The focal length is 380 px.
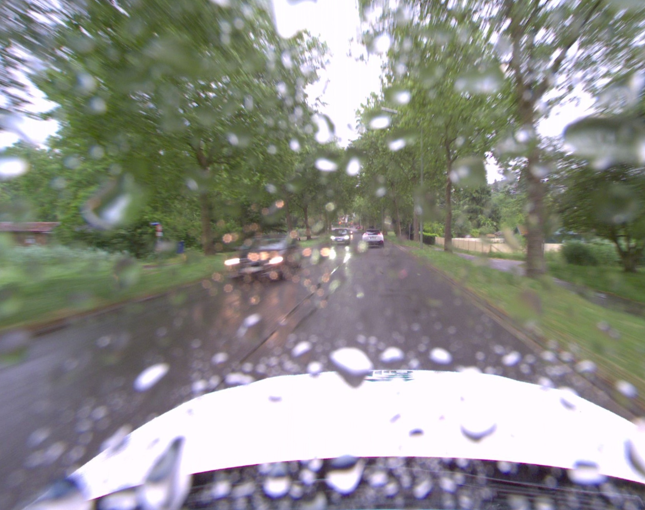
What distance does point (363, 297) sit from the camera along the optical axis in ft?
27.8

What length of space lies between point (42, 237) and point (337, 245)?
2492 cm

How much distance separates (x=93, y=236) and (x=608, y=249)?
40652 mm

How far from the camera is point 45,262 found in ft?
82.2

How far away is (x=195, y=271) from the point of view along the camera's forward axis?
1348cm

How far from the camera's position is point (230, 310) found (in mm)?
12093

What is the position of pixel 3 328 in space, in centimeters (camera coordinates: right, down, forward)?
(-470, 105, 656)

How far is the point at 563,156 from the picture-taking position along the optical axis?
14801 millimetres

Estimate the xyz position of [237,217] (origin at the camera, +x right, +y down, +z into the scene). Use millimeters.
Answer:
(-12503, -5831, 60697)

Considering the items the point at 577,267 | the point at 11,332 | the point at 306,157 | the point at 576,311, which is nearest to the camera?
the point at 576,311

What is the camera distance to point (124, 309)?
29.0 feet

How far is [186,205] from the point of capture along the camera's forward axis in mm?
48834

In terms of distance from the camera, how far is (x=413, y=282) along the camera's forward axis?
10447mm

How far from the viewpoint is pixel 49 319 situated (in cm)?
718

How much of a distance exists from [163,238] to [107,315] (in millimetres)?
27064

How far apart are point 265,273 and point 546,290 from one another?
809 cm

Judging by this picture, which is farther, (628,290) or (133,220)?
(133,220)

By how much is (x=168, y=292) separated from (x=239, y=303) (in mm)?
2246

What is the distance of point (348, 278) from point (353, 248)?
18691 millimetres

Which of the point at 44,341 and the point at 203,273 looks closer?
the point at 44,341

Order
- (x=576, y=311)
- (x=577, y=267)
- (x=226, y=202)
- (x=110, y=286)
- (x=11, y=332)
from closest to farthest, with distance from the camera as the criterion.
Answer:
(x=576, y=311) < (x=11, y=332) < (x=110, y=286) < (x=577, y=267) < (x=226, y=202)

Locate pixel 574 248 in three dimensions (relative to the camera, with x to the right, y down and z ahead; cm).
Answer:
(1806, -44, 2458)

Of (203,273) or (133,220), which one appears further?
(133,220)
